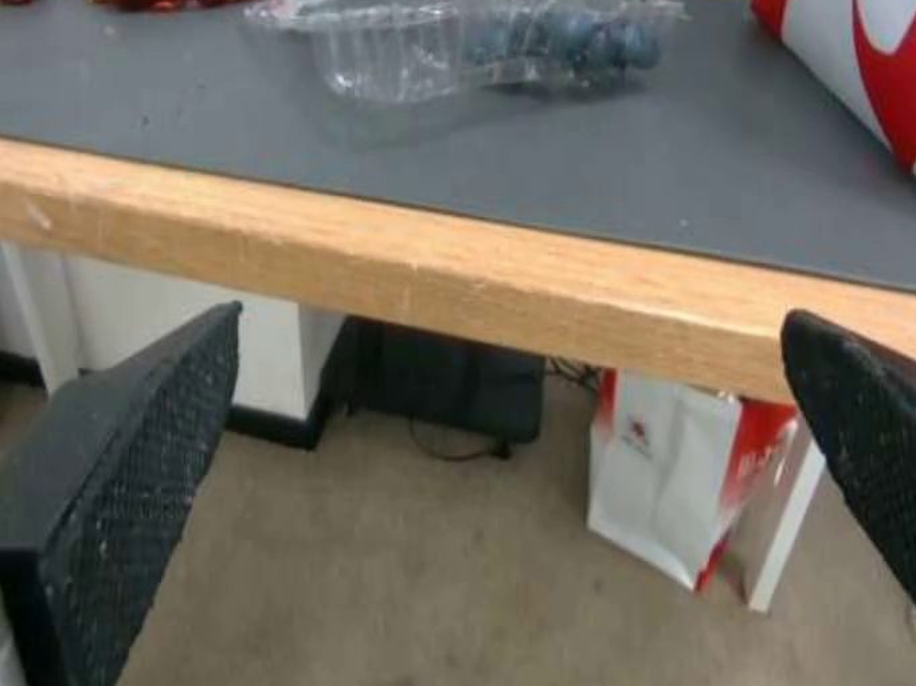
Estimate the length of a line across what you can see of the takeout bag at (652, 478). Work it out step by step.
Physical size ≈ 26.1 cm
Edges: (590, 466), (747, 498)
Apparent size = sqrt((747 - 590)^2 + (498 - 466)^2) = 160 px
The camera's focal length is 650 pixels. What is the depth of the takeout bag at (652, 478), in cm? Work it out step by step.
Depth = focal length * physical size / apparent size = 650 * 26.1 / 160 = 106.0 cm
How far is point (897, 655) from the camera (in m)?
1.115
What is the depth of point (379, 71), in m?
0.341
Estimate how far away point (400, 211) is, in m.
0.272
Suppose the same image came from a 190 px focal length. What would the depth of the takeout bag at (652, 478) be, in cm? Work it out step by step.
Depth = focal length * physical size / apparent size = 190 * 26.1 / 160 = 31.0 cm
